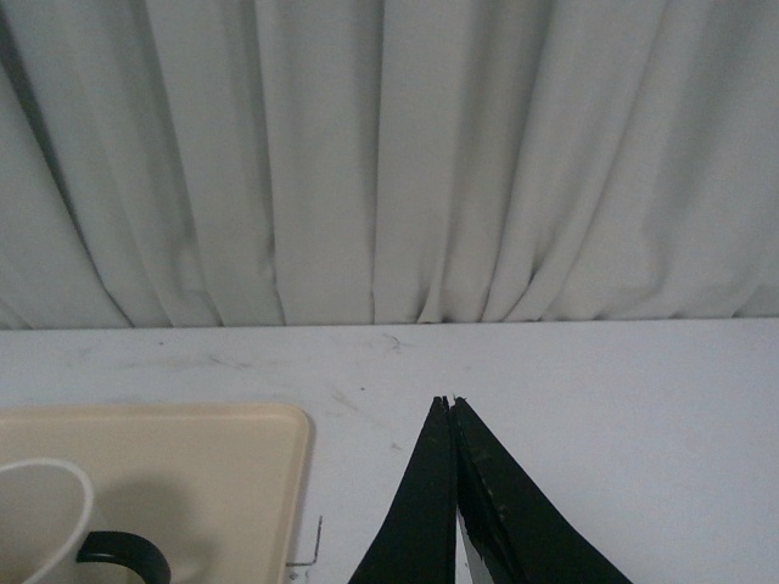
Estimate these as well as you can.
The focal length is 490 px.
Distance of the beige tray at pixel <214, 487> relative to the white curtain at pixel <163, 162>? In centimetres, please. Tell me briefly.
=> ~27.8 cm
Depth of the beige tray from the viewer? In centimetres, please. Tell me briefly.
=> Looks like 37.7 cm.
